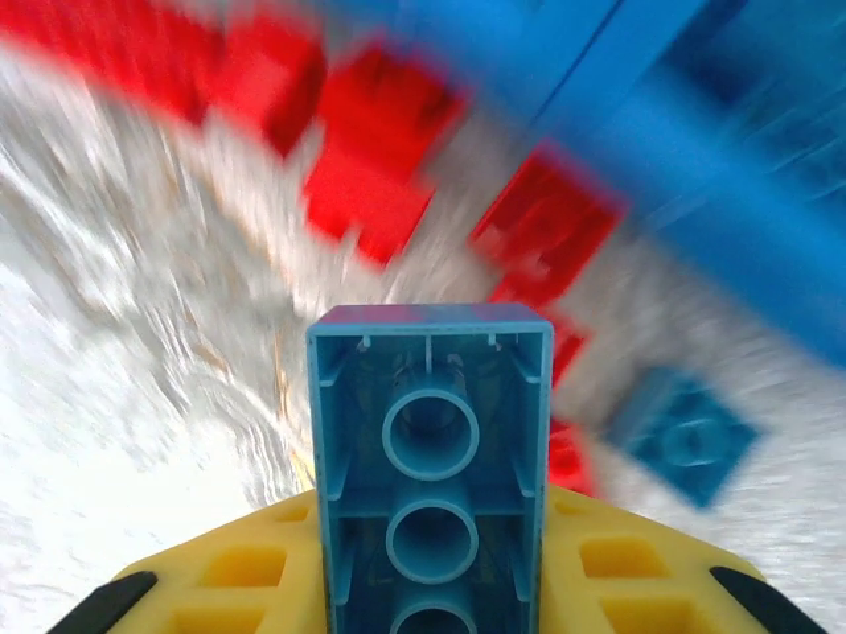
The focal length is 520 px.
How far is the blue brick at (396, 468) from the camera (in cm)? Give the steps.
True size ~ 3.0 cm
Edges: (316, 468), (546, 468)
Apparent size = 546 - 316 = 230 px
Depth = focal length * true size / apparent size = 520 * 3.0 / 230 = 6.8 cm
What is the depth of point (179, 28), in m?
0.14
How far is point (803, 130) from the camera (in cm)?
14.6
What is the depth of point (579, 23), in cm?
10.1
